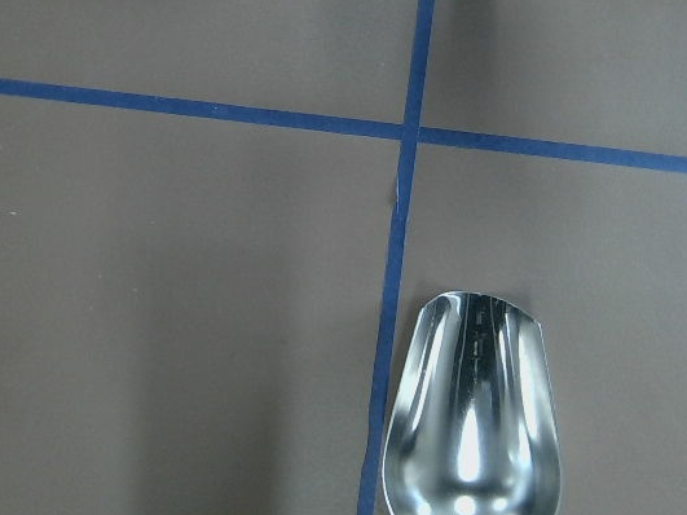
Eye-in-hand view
What is the depth value of the scoop at pixel (474, 425) in millimetres? Answer: 349
Let me know the depth of the point at (197, 135). I need it in millimetres. Answer: 370
From where this photo was taken, how far away is the point at (674, 205) in millimetres? Answer: 368
Would the point at (602, 218) be more than 190 mm from the camera in this shot? Yes or no? Answer: yes
Find the real distance, not the image one, between the scoop at pixel (474, 425) and the point at (201, 368). I need it in millimetres. Answer: 166
From the camera, how far is the point at (264, 220) in millimetres? Answer: 369
